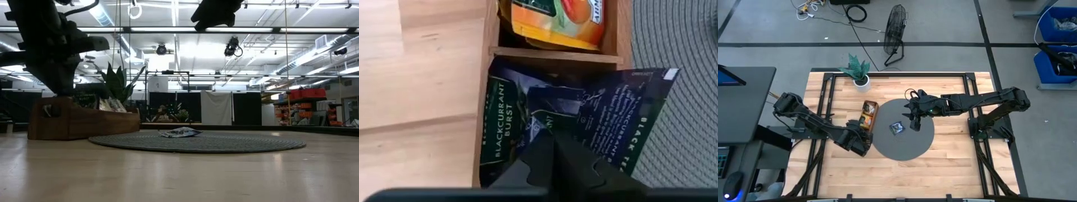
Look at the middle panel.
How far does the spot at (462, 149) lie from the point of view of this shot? 165 millimetres
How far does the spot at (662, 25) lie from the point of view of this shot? 190 millimetres
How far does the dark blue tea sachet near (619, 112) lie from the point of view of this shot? 102 millimetres
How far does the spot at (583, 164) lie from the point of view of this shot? 72 millimetres
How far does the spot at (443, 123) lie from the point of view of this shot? 164 millimetres
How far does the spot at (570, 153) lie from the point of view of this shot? 80 millimetres
